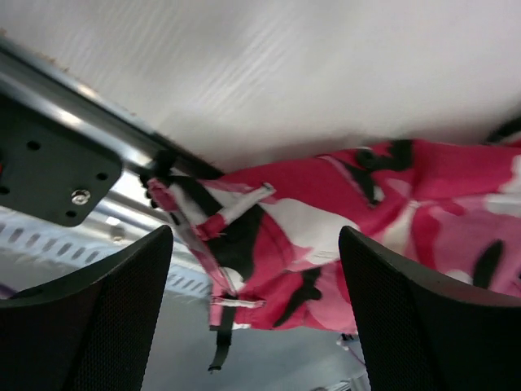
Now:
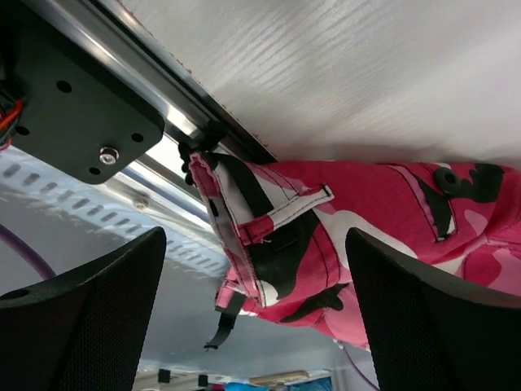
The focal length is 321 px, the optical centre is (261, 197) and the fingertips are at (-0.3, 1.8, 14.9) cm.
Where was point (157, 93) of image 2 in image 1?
[112, 137]
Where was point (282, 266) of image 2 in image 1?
[239, 252]
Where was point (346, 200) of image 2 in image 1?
[284, 190]
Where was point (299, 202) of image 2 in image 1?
[245, 199]
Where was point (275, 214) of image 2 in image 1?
[224, 211]
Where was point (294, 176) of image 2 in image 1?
[239, 181]
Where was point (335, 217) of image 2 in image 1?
[278, 206]
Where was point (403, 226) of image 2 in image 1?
[336, 201]
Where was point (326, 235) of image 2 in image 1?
[273, 221]
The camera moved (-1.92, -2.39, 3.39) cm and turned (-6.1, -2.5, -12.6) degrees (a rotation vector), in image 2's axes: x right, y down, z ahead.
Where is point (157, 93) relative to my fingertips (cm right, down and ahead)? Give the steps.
Match in image 1: (112, 137)
Lens distortion: small
With the camera's turn undone = (112, 137) rotated by (6.1, 2.5, 12.6) degrees = (145, 72)
Parallax in y = 72 - 93 = -21 px
Pixels from centre = 72 - 197 = -125 px
Depth = (focal length * move down - pixels from centre * move ahead) / parallax = (321 * (-2.39) - (-125) * 3.39) / (-21) = (-767.19 - (-423.75)) / (-21) = -343.44 / (-21) = 16.4 cm
Right of the camera = (x - centre x) * depth / focal length = (157 - 261) * 16.4 / 321 = -5.3 cm
Down from the camera = (y - centre y) * depth / focal length = (93 - 197) * 16.4 / 321 = -5.3 cm
Offset = (right, down, depth) - fingertips = (-5.3, -5.3, 16.4) - (-0.3, 1.8, 14.9) = (-5.0, -7.1, 1.5) cm
Between the fingers? no
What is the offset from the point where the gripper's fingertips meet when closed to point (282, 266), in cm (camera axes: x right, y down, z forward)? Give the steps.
Match in image 1: (239, 252)
Lens distortion: small
With the camera's turn undone = (239, 252) rotated by (6.1, 2.5, 12.6) degrees = (246, 213)
Parallax in y = 213 - 266 = -53 px
Pixels from centre = 213 - 197 = 16 px
Depth = (focal length * move down - pixels from centre * move ahead) / parallax = (321 * (-2.39) - 16 * 3.39) / (-53) = (-767.19 - 54.24) / (-53) = -821.43 / (-53) = 15.5 cm
Right of the camera = (x - centre x) * depth / focal length = (282 - 261) * 15.5 / 321 = 1.0 cm
Down from the camera = (y - centre y) * depth / focal length = (266 - 197) * 15.5 / 321 = 3.3 cm
Offset = (right, down, depth) - fingertips = (1.0, 3.3, 15.5) - (-0.3, 1.8, 14.9) = (1.3, 1.5, 0.6) cm
Between the fingers? maybe
